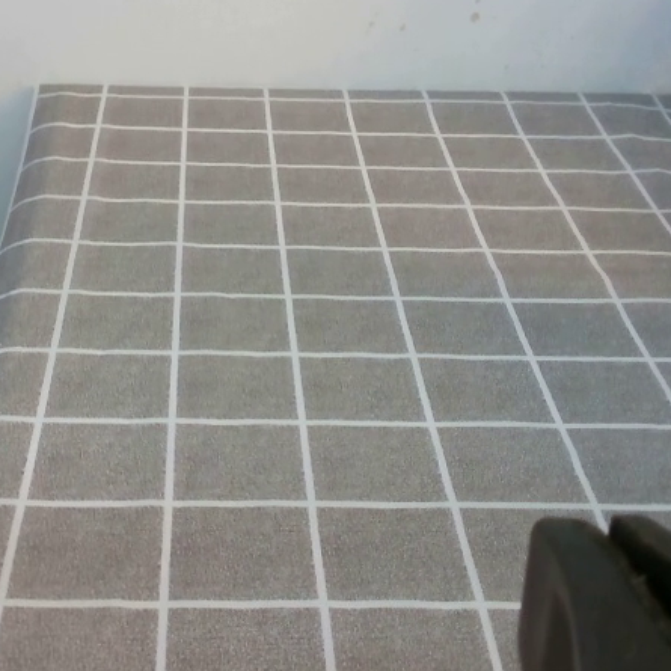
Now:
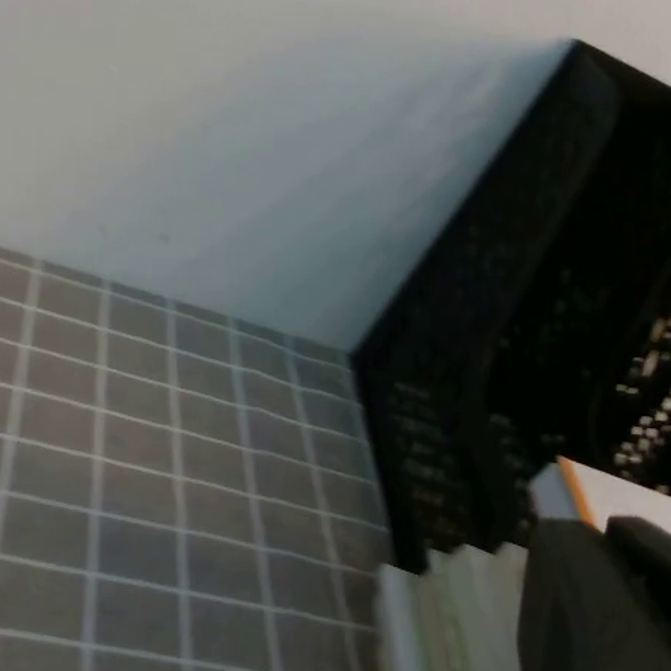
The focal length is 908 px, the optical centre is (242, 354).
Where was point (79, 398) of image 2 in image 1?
[442, 201]
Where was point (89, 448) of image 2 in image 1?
[474, 243]
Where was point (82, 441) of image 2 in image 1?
[463, 238]
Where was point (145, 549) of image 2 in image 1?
[577, 324]
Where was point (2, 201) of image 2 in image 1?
[295, 33]
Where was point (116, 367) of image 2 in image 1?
[467, 165]
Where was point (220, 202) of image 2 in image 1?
out of view
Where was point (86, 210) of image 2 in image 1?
[386, 12]
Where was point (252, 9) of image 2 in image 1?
out of view
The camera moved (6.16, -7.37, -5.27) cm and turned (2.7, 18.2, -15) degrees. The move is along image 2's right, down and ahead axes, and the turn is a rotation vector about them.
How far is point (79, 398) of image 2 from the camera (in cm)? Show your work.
In image 1: (442, 201)
Lens distortion: small
Corrected for the turn = (442, 201) rotated by (-2.7, -18.2, 15) degrees = (179, 266)
Parallax in y = 266 - 398 = -132 px
Pixels from centre = 266 - 354 = -88 px
Depth = (focal length · move down - pixels from centre · move ahead) / parallax = (908 · (-7.37) - (-88) · (-5.27)) / (-132) = (-6691.96 - 463.76) / (-132) = -7155.72 / (-132) = 54.2 cm
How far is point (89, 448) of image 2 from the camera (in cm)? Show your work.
In image 1: (474, 243)
Lens distortion: small
Corrected for the turn = (474, 243) rotated by (-2.7, -18.2, 15) degrees = (198, 313)
Parallax in y = 313 - 448 = -135 px
Pixels from centre = 313 - 354 = -41 px
Depth = (focal length · move down - pixels from centre · move ahead) / parallax = (908 · (-7.37) - (-41) · (-5.27)) / (-135) = (-6691.96 - 216.07) / (-135) = -6908.03 / (-135) = 51.2 cm
